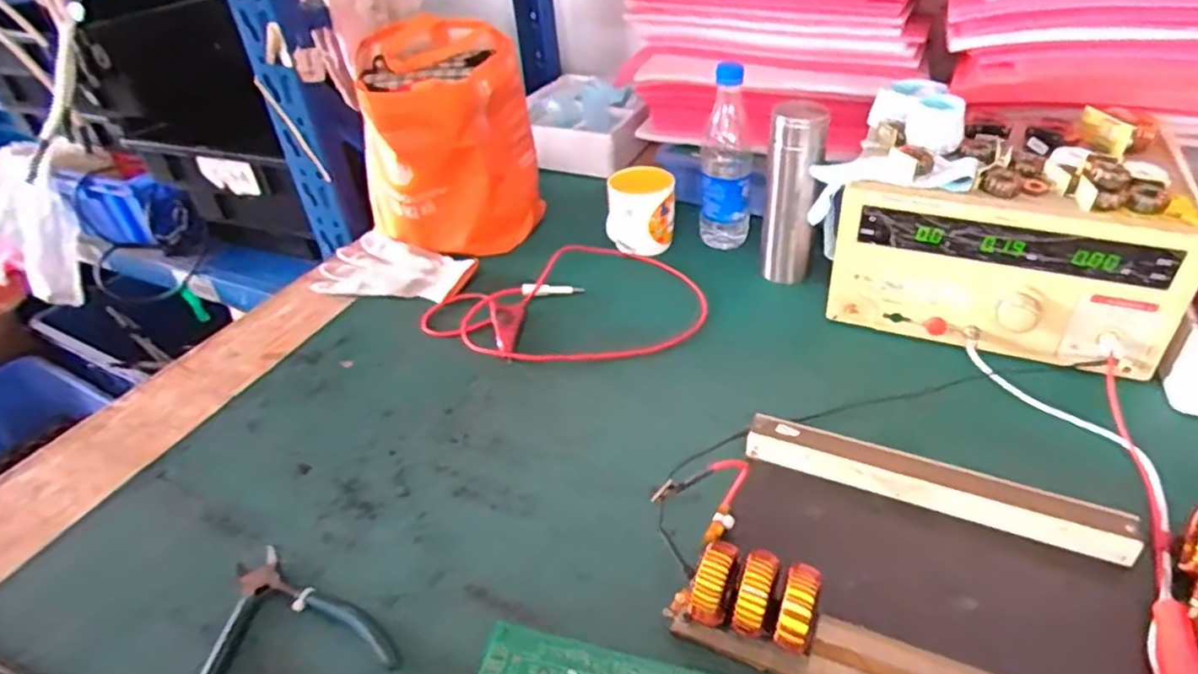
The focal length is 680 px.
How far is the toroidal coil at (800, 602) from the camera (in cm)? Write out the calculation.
Endpoints: (808, 565), (789, 650)
Physical span ≈ 5.7 cm
Span in pixels = √((808 − 789)² + (650 − 565)²) = 87 px
Distance from the camera = focal length × physical span / span in pixels = 680 × 5.7 / 87 = 44.6 cm
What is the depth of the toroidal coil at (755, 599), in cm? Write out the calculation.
Endpoints: (766, 550), (746, 636)
Physical span ≈ 5.9 cm
Span in pixels = √((766 − 746)² + (636 − 550)²) = 88 px
Distance from the camera = focal length × physical span / span in pixels = 680 × 5.9 / 88 = 45.6 cm
